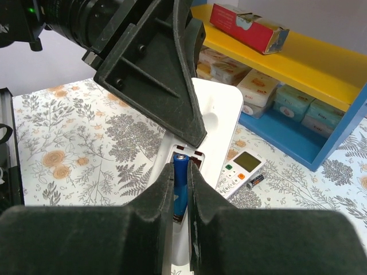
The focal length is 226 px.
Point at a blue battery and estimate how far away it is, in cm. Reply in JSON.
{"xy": [180, 172], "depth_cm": 13.8}
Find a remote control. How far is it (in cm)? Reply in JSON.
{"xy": [221, 109], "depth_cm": 15.6}
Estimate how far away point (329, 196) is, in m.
0.371
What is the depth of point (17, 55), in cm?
53.1
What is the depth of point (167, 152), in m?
0.162
